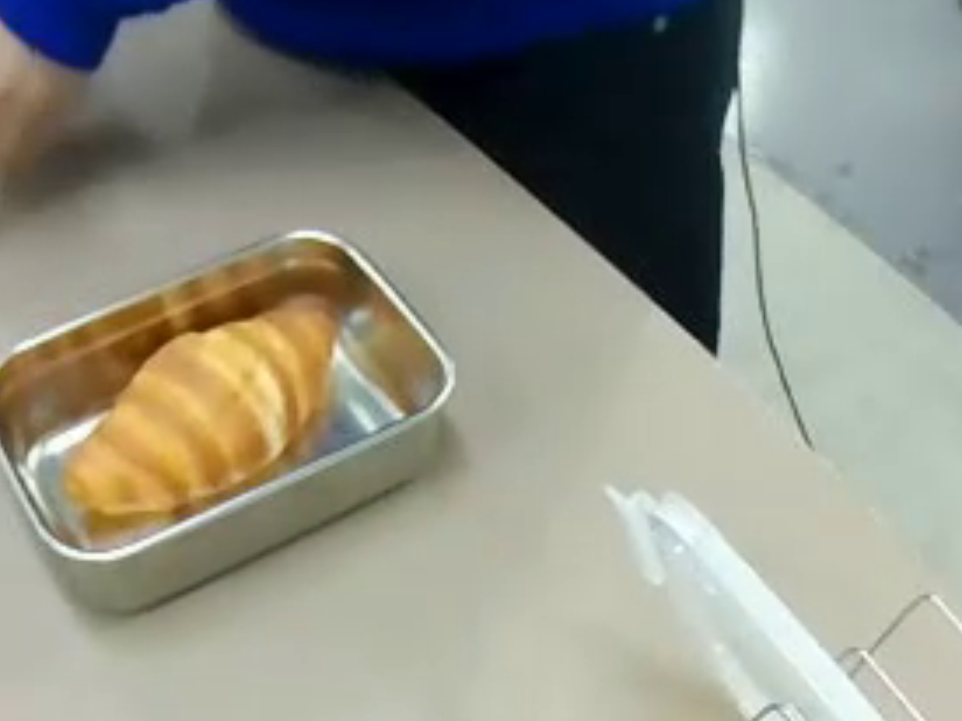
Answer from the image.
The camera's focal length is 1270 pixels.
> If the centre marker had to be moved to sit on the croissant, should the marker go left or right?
left
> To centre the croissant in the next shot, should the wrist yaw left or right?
left
